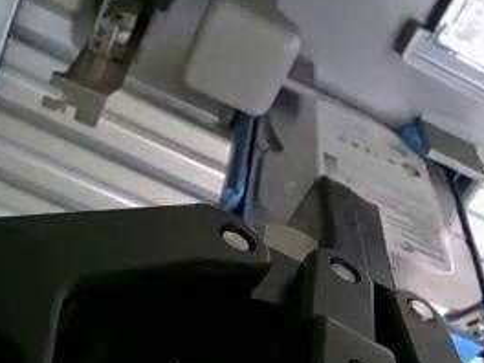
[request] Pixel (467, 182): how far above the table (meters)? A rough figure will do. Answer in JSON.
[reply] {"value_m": 0.04}
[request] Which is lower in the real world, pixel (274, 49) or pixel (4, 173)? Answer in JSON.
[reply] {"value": "pixel (4, 173)"}
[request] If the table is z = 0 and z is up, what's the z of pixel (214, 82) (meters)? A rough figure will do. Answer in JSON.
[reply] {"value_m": 0.14}
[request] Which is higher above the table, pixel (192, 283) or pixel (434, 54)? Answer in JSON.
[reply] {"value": "pixel (192, 283)"}
